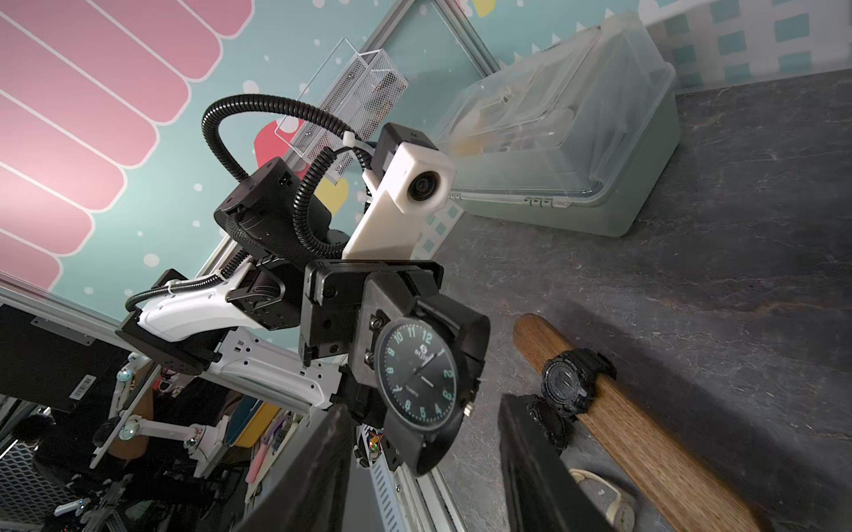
Question: To widen the gap between the black round-faced wristwatch at (430, 346) and the black watch at (569, 373) by moving only the black watch at (569, 373), should it be shoved right or left in the image? Format: JSON
Answer: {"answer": "right"}

Question: If a detector's box for the black watch at (569, 373) landed squarely on the black round-faced wristwatch at (430, 346), is the box displaced to the right or left of where it belongs? Format: JSON
Answer: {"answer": "left"}

Question: Does a rightward nudge carry the wooden stand at (693, 499) toward the centre or away from the centre of the image? Format: JSON
Answer: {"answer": "away from the centre"}

